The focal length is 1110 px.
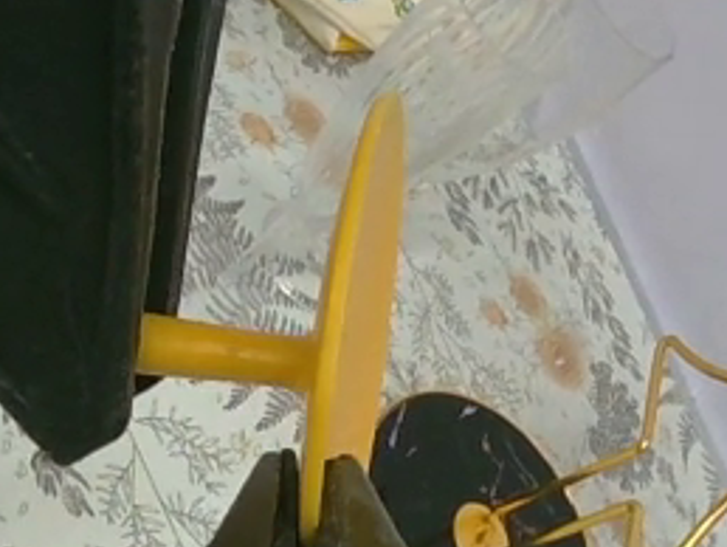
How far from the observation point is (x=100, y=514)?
1.399ft

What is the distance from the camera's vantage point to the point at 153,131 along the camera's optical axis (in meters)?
0.131

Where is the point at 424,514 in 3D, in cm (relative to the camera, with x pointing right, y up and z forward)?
(2.8, -11.1, 50.6)

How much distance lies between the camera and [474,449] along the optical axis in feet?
1.794

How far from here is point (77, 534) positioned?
0.416 m

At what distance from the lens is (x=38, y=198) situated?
13.2 cm

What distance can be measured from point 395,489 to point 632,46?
0.217 meters

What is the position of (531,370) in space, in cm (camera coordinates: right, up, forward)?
(9.6, -5.7, 64.0)

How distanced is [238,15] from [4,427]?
29.9 centimetres

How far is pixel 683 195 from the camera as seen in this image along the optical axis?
764 millimetres

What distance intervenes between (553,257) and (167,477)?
0.340m

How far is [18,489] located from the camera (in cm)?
41.0

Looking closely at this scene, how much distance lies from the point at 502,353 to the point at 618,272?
0.159 m

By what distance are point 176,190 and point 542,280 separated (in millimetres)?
559

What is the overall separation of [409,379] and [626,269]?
0.251m

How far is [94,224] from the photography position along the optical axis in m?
0.133

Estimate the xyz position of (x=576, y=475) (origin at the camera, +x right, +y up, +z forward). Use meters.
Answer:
(0.111, -0.105, 0.575)

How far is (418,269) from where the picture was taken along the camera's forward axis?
621 mm
